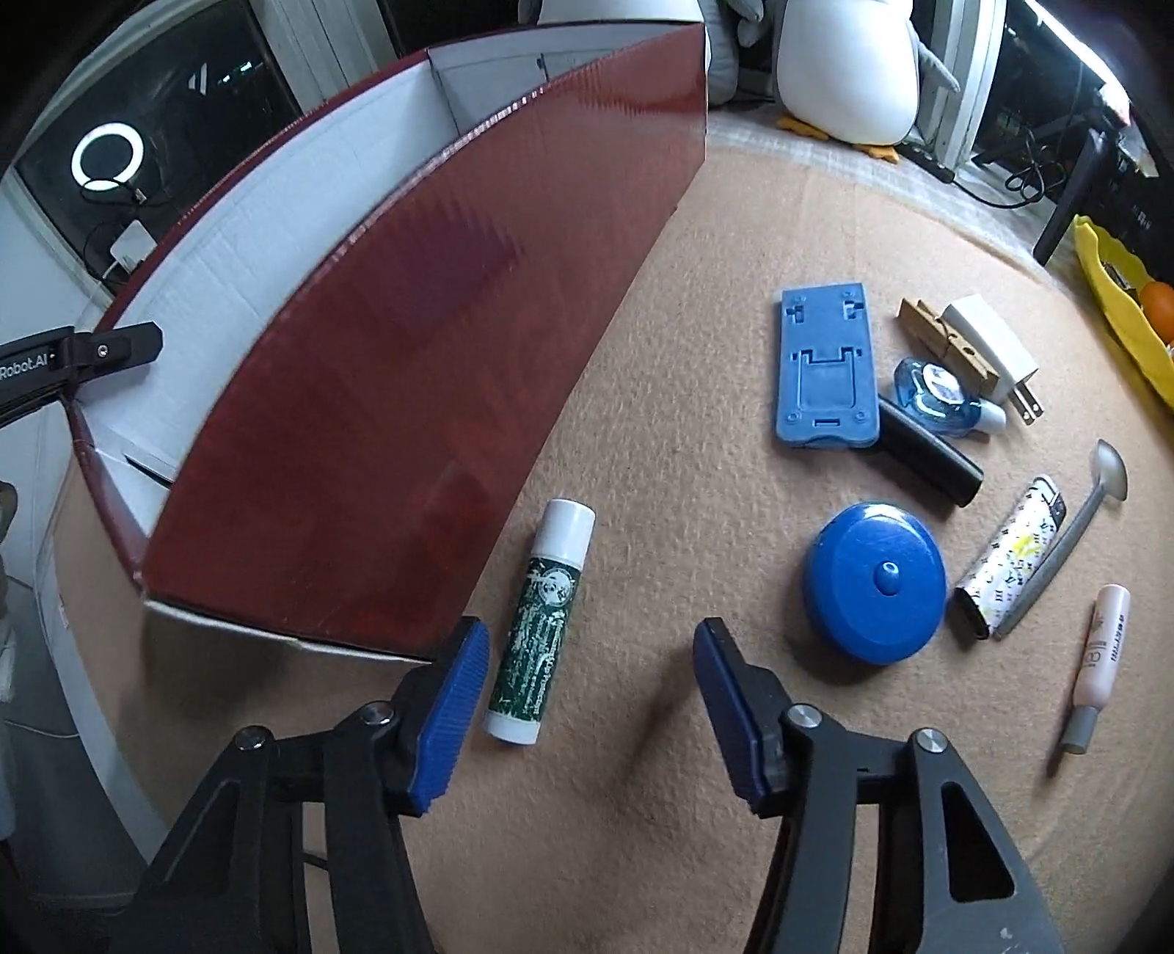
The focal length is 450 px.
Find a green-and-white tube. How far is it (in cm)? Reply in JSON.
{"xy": [540, 624], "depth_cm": 11.9}
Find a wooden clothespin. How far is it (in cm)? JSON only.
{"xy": [947, 342], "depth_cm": 13.2}
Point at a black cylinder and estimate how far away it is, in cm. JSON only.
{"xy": [929, 456], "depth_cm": 12.3}
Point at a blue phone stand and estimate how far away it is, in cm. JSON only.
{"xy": [826, 368], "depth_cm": 13.9}
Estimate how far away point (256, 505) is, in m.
0.053
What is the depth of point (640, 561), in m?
0.135
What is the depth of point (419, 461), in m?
0.090
